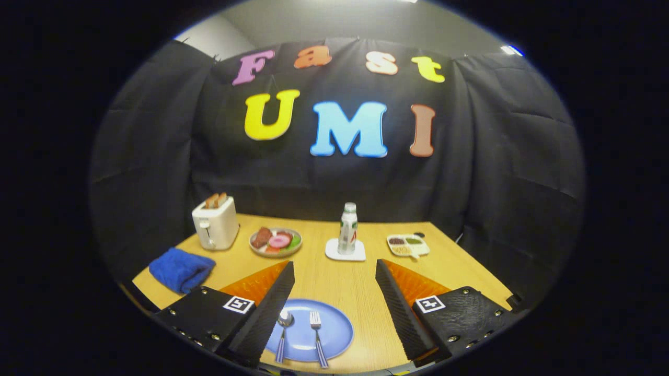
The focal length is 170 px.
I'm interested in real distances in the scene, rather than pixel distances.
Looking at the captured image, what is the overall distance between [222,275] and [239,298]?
1.534 ft

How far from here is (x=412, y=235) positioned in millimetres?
678

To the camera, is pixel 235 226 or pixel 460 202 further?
pixel 460 202

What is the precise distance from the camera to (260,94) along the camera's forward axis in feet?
2.039

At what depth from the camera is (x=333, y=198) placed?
2.552 ft

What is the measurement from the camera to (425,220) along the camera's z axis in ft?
2.681

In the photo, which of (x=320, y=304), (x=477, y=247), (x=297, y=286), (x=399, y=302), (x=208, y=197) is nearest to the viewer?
(x=399, y=302)

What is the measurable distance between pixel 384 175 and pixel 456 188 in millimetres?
378

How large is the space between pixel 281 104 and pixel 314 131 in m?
0.225

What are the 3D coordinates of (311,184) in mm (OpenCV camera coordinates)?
(-119, -52, 753)

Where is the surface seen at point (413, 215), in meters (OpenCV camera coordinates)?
(0.380, 0.119, 0.803)

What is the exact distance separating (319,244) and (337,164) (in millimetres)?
387

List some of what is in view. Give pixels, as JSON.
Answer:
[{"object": "blue plate", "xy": [336, 326]}]

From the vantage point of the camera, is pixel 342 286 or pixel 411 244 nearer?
pixel 342 286

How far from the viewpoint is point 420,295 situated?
77mm

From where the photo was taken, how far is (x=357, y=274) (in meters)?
0.455

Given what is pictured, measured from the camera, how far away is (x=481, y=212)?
1.961 feet

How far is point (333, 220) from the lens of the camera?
0.819m
